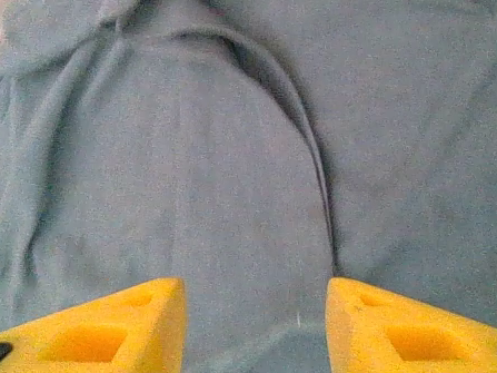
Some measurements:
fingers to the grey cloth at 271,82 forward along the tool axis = 12.3 cm
